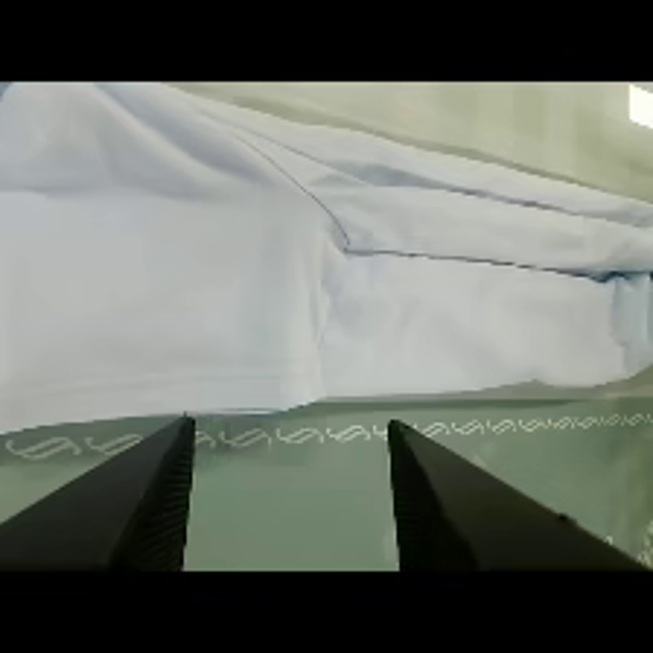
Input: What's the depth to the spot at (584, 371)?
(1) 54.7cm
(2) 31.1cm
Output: (1)
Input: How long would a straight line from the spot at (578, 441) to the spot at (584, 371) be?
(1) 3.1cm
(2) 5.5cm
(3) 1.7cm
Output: (2)
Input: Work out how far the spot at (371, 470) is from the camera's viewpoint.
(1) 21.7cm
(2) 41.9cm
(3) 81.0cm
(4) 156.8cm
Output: (2)
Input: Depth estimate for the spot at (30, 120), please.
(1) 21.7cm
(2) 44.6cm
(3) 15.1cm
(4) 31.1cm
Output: (4)
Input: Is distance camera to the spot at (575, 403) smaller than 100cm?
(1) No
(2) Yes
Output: (2)
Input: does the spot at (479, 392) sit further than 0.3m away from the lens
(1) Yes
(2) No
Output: (1)
